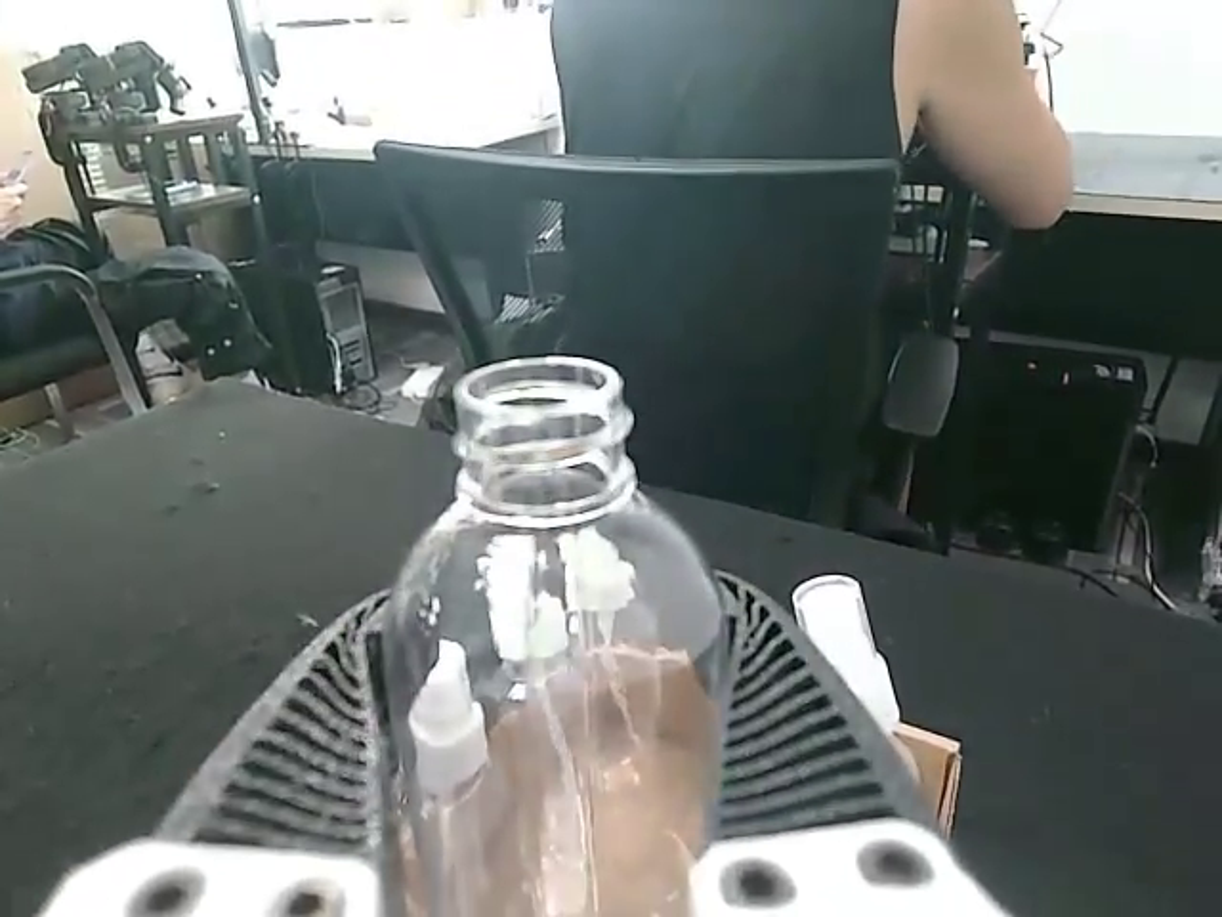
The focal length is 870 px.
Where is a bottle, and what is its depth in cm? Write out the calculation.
Location: (579, 600)
Opposite edges: (384, 637), (726, 637)
Apparent span = 726 − 384 = 342 px
Physical span ≈ 4.5 cm
Depth = focal length × physical span ÷ apparent span = 870 × 4.5 ÷ 342 = 11.4 cm
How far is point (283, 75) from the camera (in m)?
2.539
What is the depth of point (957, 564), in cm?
45.6
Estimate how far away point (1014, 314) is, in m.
1.654
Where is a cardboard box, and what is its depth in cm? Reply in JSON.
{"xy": [936, 753], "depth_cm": 27.9}
